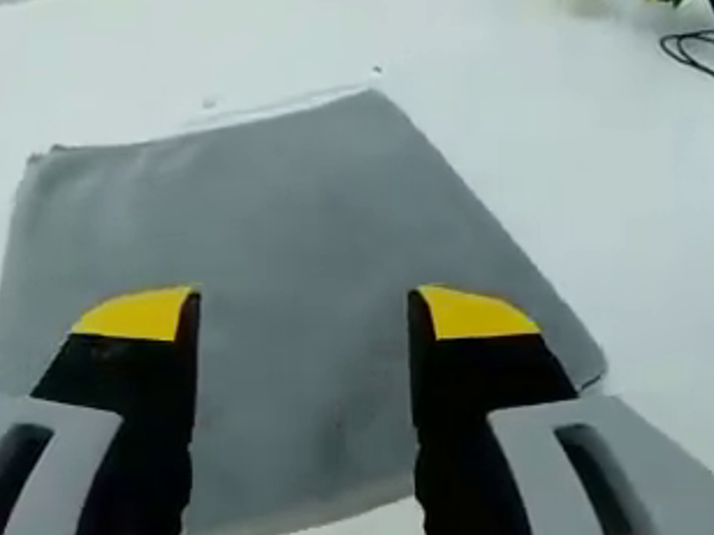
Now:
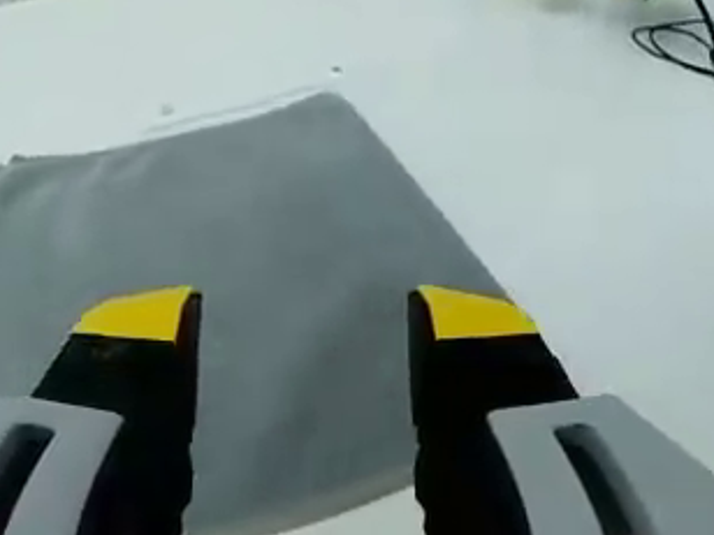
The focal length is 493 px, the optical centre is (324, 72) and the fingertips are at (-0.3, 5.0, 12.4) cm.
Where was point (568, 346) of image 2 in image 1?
[613, 346]
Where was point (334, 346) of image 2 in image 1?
[379, 340]
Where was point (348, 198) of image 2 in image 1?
[392, 194]
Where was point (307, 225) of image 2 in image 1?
[352, 220]
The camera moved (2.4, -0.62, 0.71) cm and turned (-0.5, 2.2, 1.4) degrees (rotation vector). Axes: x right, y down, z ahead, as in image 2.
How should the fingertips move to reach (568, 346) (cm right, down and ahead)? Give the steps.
Match in image 1: (613, 346)
Lens distortion: too large to triangulate
Estimated depth: about 24.4 cm
Right of the camera: about 15.2 cm
Down from the camera: about 17.1 cm
Offset = (right, down, depth) - fingertips = (15.2, 17.1, 24.4) - (-0.3, 5.0, 12.4) = (15.5, 12.1, 12.0) cm
Would the fingertips close on that exact spot? no
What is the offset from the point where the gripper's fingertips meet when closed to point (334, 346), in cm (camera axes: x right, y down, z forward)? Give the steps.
Match in image 1: (379, 340)
Lens distortion: too large to triangulate
Estimated depth: about 26.2 cm
Right of the camera: about 0.6 cm
Down from the camera: about 16.3 cm
Offset = (right, down, depth) - fingertips = (0.6, 16.3, 26.2) - (-0.3, 5.0, 12.4) = (0.9, 11.3, 13.8) cm
Would the fingertips close on that exact spot? no
